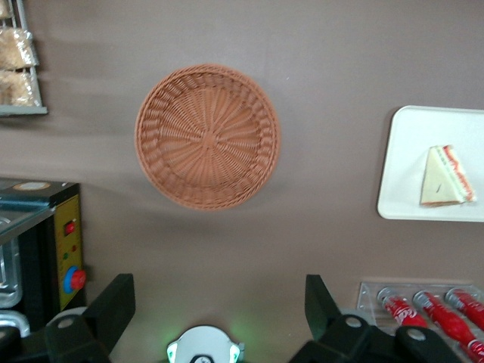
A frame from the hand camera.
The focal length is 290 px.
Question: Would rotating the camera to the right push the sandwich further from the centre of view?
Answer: No

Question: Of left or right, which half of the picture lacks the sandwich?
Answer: Left

